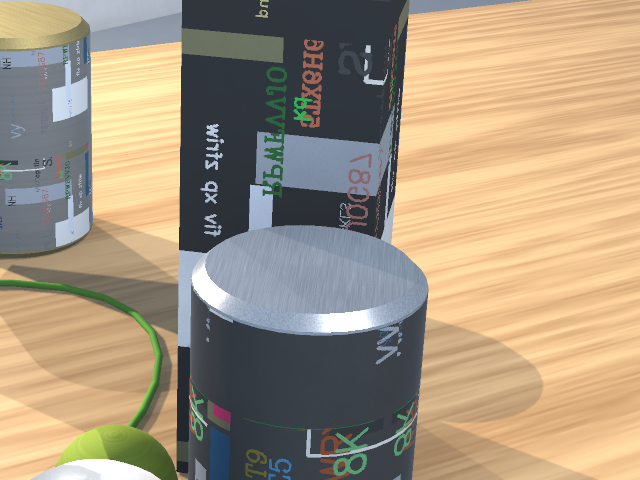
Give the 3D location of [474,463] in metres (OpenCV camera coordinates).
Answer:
(0.059, 0.086, 0.568)

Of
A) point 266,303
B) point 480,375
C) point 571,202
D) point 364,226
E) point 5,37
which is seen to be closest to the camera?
point 266,303

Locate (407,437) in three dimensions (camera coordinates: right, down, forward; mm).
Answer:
(28, 62, 468)

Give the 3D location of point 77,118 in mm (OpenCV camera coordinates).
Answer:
(-116, -58, 708)

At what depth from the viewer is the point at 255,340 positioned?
43.5cm

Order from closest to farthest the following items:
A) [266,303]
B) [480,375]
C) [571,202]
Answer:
1. [266,303]
2. [480,375]
3. [571,202]

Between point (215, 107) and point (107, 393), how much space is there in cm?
16.2

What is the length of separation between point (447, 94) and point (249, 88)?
517 millimetres

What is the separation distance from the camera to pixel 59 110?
0.70 m

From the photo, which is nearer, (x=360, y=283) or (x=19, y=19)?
(x=360, y=283)

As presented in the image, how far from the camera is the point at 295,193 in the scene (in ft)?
1.64

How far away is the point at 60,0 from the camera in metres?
3.96

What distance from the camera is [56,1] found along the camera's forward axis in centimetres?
394.7

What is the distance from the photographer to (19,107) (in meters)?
0.69

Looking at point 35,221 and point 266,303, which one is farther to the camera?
point 35,221

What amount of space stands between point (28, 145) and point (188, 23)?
232 millimetres

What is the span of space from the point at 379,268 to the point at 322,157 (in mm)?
50

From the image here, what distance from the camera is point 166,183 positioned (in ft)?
2.69

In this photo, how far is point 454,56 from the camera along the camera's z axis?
1075 mm

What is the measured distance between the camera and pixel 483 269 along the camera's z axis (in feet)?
2.41

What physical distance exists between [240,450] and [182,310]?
0.09 metres

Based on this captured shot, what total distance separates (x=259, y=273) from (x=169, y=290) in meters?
0.24
